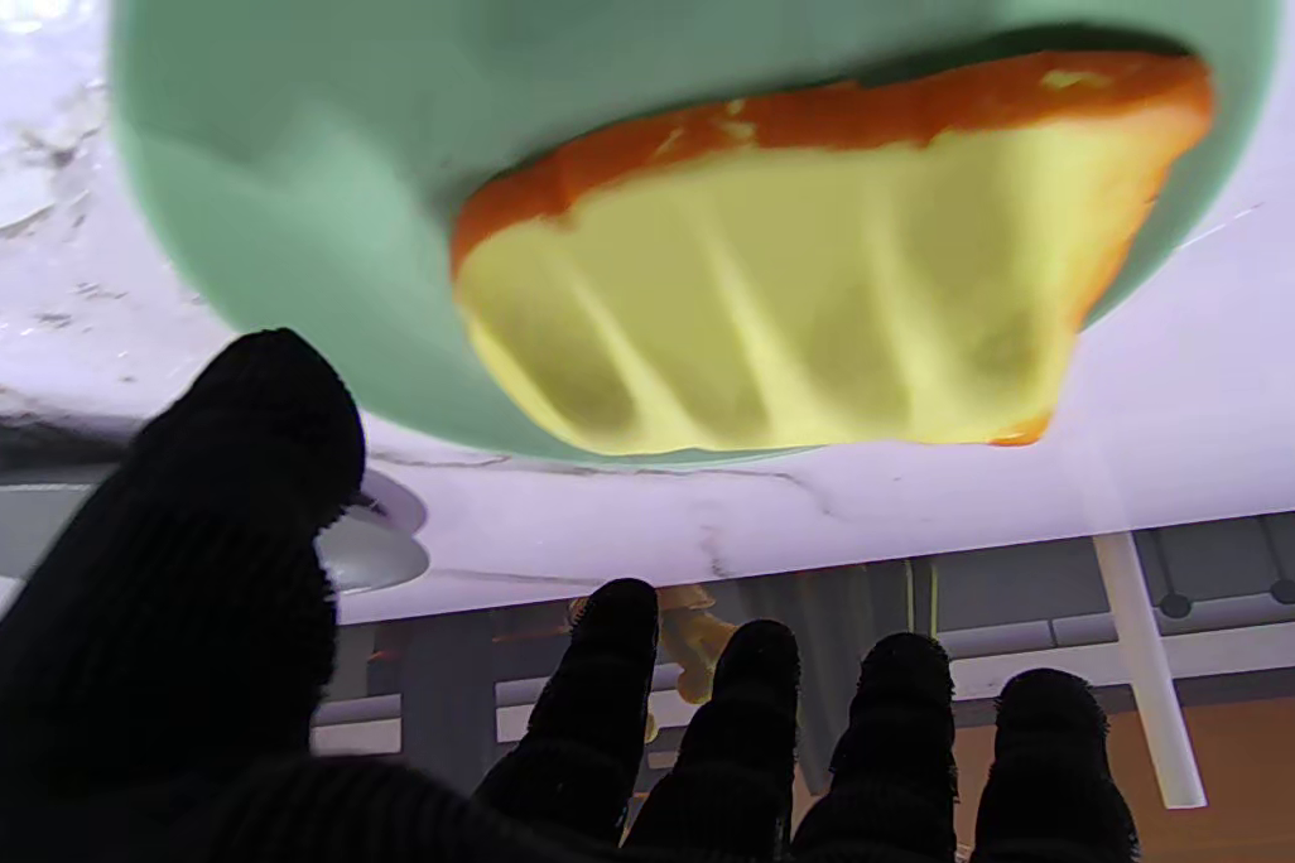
Q1. Is the plate at (322, 115) closer to the image's right edge than to its left edge?
A1. no

Q2. With sorted(objs, key=lambda o: -o.x), would the plate at (322, 115) appear before or after a detection at the image's centre column?
A2. after

